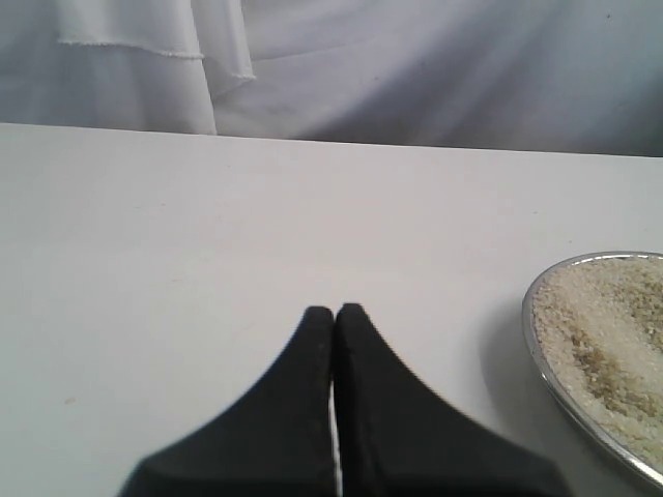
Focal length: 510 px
Between the steel plate @ [540, 343] and pixel [627, 152], the greater distance from the camera belongs to pixel [627, 152].
Along the camera's viewing axis, pixel [241, 294] is 40.8 cm out.
Pixel [241, 294] and the steel plate @ [540, 343] are 22.1 cm apart.
Seen from the camera, pixel [16, 324] lies at a depth of 38.0 cm.
The distance from the camera to pixel [117, 75] is 69.9 cm.
